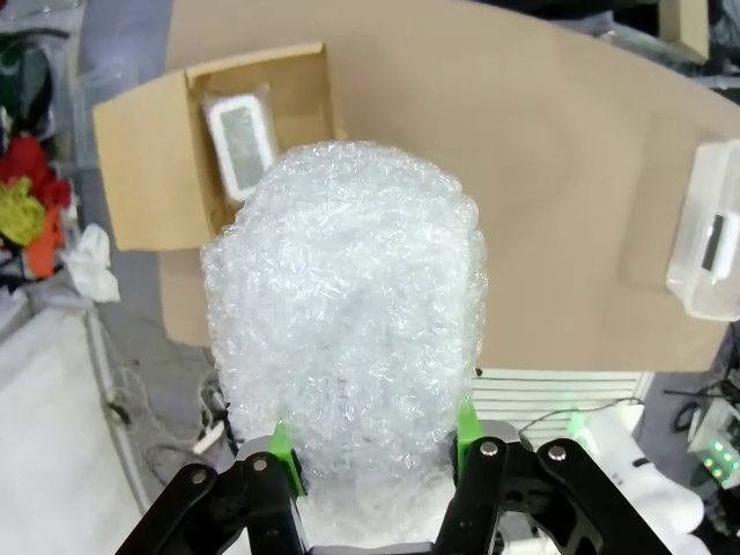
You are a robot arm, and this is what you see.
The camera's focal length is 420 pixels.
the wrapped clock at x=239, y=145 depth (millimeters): 514
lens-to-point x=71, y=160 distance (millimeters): 1313
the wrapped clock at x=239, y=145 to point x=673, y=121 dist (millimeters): 715
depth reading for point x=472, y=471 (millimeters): 96
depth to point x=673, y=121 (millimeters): 568
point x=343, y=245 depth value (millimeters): 112
